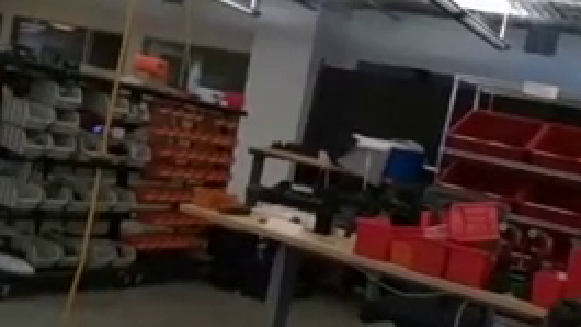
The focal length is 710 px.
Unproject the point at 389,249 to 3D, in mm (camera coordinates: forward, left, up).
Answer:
(2643, -370, -319)

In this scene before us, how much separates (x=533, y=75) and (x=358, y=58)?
4.212 feet

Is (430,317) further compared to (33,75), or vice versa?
(33,75)

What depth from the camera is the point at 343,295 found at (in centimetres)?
462.6

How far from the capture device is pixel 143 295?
4616 millimetres

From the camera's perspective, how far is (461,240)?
248.4 centimetres

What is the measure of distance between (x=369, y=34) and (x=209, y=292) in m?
2.15

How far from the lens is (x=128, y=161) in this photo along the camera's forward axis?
4796 millimetres

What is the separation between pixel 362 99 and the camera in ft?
16.56

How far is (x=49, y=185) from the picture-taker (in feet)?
14.81

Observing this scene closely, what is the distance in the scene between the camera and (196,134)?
506.9 centimetres

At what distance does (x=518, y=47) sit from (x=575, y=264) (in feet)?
9.56

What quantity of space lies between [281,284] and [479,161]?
152.8 centimetres

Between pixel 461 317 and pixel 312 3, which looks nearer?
pixel 461 317

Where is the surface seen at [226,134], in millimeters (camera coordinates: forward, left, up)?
(5206, 414, 188)

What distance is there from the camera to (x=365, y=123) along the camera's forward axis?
5.00m

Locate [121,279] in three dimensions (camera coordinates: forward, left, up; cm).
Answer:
(476.8, 104.3, -74.8)

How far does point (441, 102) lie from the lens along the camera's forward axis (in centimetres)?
480.1

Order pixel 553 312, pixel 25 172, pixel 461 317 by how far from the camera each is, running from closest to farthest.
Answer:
pixel 553 312
pixel 461 317
pixel 25 172

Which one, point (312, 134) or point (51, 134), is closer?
point (51, 134)

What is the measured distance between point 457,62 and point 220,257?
214.4 cm

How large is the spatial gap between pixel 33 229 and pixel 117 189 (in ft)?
1.79

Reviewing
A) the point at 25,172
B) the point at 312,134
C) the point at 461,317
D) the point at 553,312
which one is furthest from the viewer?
the point at 312,134
